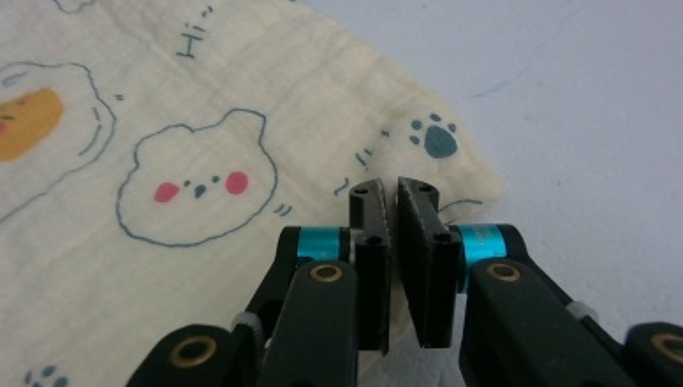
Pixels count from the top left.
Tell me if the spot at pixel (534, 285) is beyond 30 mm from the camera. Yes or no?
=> Yes
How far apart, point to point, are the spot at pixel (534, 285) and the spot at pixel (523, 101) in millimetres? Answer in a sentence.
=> It comes to 86 mm.
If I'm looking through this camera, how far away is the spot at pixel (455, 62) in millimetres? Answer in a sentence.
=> The camera is 140 mm from the spot at pixel (455, 62).
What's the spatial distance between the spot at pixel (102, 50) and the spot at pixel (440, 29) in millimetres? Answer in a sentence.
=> The distance is about 142 mm.
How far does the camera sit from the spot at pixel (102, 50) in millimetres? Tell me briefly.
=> About 165 mm from the camera.
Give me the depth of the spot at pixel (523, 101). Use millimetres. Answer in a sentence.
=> It's roughly 129 mm from the lens.
